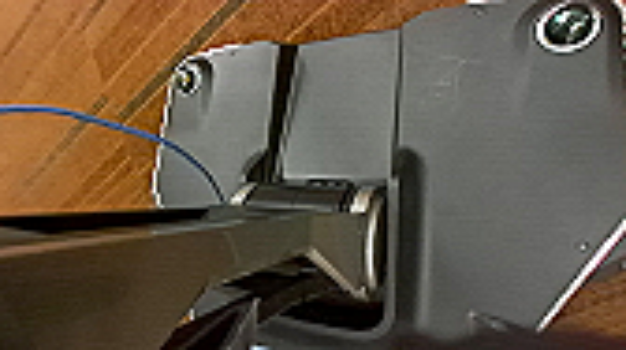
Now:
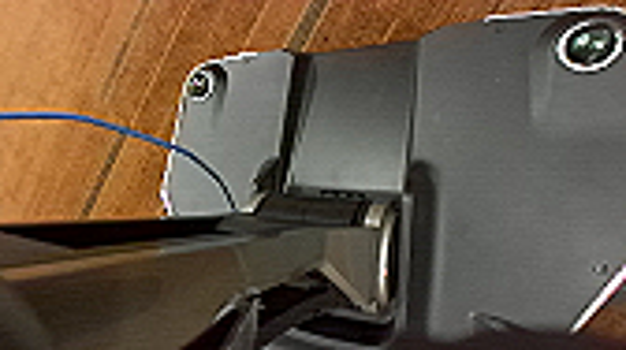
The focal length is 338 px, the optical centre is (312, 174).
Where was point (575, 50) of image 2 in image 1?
[554, 32]
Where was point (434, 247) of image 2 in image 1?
[421, 231]
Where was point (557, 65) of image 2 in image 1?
[537, 47]
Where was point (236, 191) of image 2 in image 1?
[225, 185]
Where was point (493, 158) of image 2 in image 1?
[477, 141]
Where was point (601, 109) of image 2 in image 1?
[581, 89]
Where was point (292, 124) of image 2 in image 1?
[280, 116]
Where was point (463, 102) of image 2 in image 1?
[447, 87]
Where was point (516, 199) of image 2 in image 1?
[500, 181]
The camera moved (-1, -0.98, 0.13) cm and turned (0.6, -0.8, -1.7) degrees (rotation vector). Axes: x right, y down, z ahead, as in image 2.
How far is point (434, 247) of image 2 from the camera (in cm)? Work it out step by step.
Same point in image 1: (421, 231)
Lens distortion: small
Without the rotation = (421, 231) rotated by (-0.6, 0.8, 1.7) degrees = (425, 238)
Shift in x = 425 - 434 = -9 px, too small to triangulate
Depth by eye ≈ 39.0 cm
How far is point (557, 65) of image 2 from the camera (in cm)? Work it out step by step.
Same point in image 1: (537, 47)
Lens distortion: small
Without the rotation = (537, 47) rotated by (-0.6, 0.8, 1.7) degrees = (547, 57)
Shift in x = 547 - 557 = -10 px
Pixels from centre = 547 - 312 = 235 px
Depth = (focal length × move right - pixels from centre × move ahead) / shift = (338 × (-1) - 235 × 0.13) / (-10) = (-338 - 30.55) / (-10) = -368.55 / (-10) = 36.9 cm
